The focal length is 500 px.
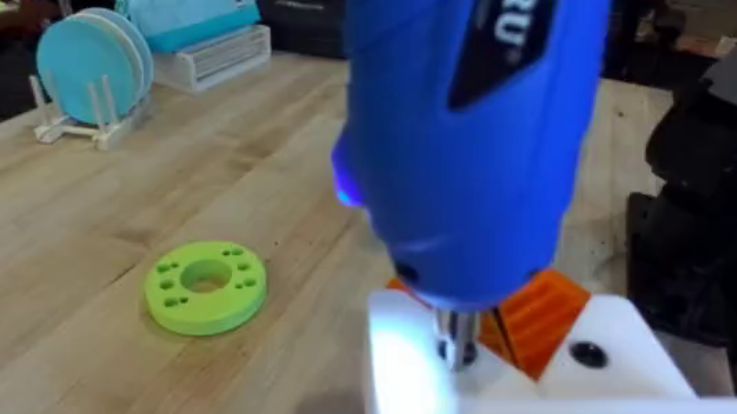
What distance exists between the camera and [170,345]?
0.350 meters

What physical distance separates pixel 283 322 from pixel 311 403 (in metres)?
0.073

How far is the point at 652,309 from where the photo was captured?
1.342 ft

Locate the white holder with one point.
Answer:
(630,362)

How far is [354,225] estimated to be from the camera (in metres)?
0.486

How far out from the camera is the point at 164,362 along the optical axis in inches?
13.31

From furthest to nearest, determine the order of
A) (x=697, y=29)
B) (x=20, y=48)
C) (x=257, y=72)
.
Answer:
(x=20, y=48)
(x=697, y=29)
(x=257, y=72)

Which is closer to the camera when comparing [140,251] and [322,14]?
[140,251]

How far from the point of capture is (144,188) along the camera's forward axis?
0.508 meters

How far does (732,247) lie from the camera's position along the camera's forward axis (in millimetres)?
394

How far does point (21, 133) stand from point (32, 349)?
0.355 meters

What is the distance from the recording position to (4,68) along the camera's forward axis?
9.622ft

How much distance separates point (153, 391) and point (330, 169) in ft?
1.031

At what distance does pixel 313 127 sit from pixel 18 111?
256.8 cm

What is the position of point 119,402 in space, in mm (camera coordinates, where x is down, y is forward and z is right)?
(124, 311, -159)

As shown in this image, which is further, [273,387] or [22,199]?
[22,199]

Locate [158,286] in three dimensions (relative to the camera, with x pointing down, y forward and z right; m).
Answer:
(0.060, 0.371, -0.158)

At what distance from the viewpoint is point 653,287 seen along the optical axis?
1.402 feet
